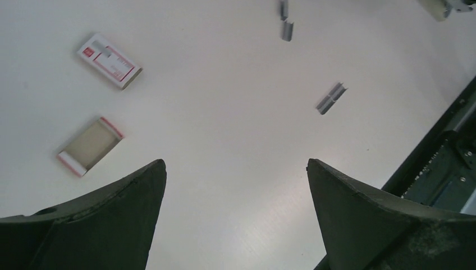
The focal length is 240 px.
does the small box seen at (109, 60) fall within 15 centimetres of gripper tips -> No
